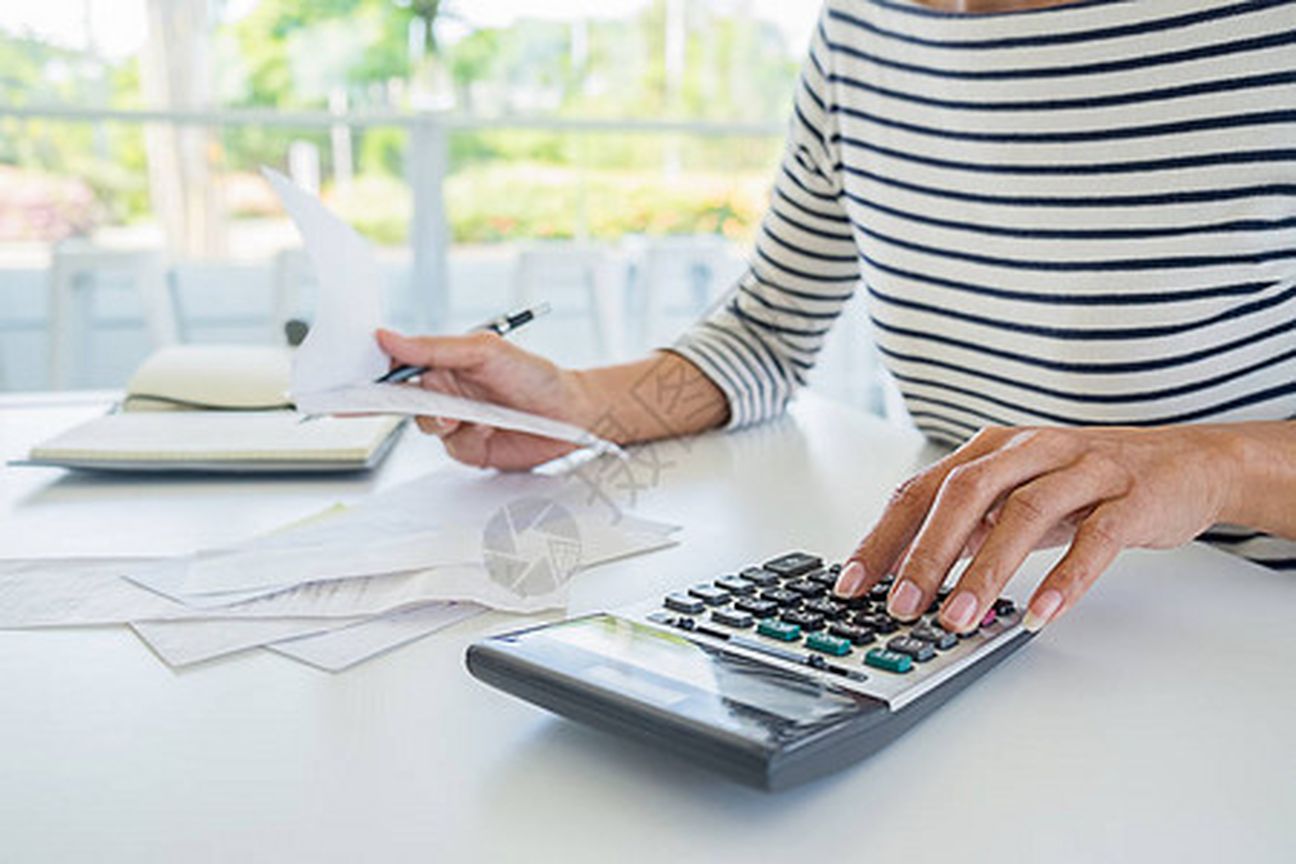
Length of the straight line joining the calculator near (750, 669) and the black pen near (488, 326) in mm? Answer in a sentence.
distance from the calculator near (750, 669) to the black pen near (488, 326) is roughly 365 mm

Length of the straight line joining the spot at (90, 695) and the spot at (237, 367) in mm? Answer in a sentence.
distance from the spot at (90, 695) to the spot at (237, 367) is roughly 404 mm

Length of the straight line joining the spot at (1242, 295) and the spot at (917, 116) in mm? Answer in a sentence.
distance from the spot at (1242, 295) to the spot at (917, 116) is roughly 202 mm

